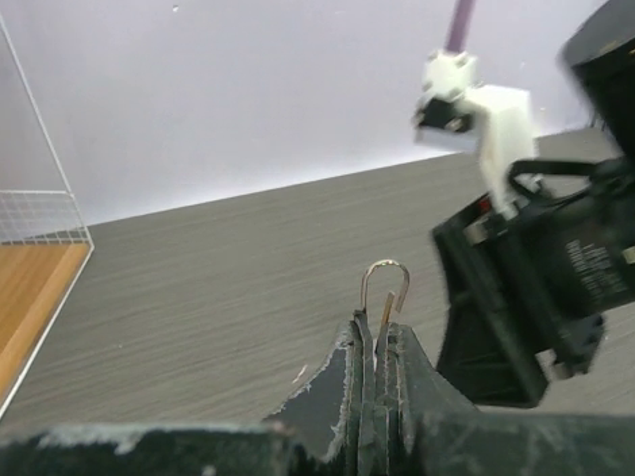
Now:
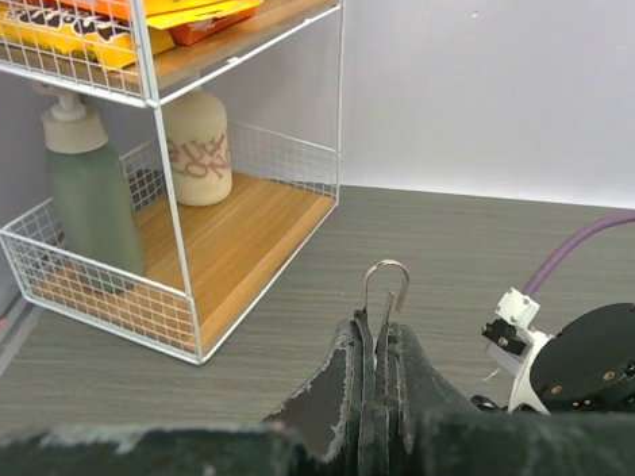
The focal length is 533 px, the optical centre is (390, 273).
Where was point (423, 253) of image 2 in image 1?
[203, 272]
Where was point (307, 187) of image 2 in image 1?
[50, 239]
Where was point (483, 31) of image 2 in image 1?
[191, 25]
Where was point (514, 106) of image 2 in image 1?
[253, 94]
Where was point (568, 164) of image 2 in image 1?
[329, 138]
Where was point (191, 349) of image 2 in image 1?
out of view
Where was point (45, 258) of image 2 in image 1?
out of view
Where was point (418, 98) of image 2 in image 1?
[147, 110]
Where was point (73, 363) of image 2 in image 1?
out of view
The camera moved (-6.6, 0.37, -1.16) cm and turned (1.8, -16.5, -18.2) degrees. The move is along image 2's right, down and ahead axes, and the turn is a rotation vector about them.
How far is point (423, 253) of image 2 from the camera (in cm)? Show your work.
In image 1: (203, 272)
Lens distortion: small
Corrected for the turn = (203, 272) rotated by (-1.8, 16.5, 18.2) degrees = (368, 256)
Parallax in x = 368 − 423 = -55 px
Pixels from centre = 368 − 390 = -22 px
Depth = (focal length × move right − pixels from centre × move ahead) ÷ parallax = (533 × (-6.6) − (-22) × (-1.16)) ÷ (-55) = (-3517.8 − 25.52) ÷ (-55) = -3543.32 ÷ (-55) = 64.4 cm
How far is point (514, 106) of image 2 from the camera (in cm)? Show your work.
In image 1: (253, 94)
Lens distortion: small
Corrected for the turn = (253, 94) rotated by (-1.8, 16.5, 18.2) degrees = (465, 106)
Parallax in x = 465 − 514 = -49 px
Pixels from centre = 465 − 390 = 75 px
Depth = (focal length × move right − pixels from centre × move ahead) ÷ parallax = (533 × (-6.6) − 75 × (-1.16)) ÷ (-49) = (-3517.8 − (-87)) ÷ (-49) = -3430.8 ÷ (-49) = 70.0 cm
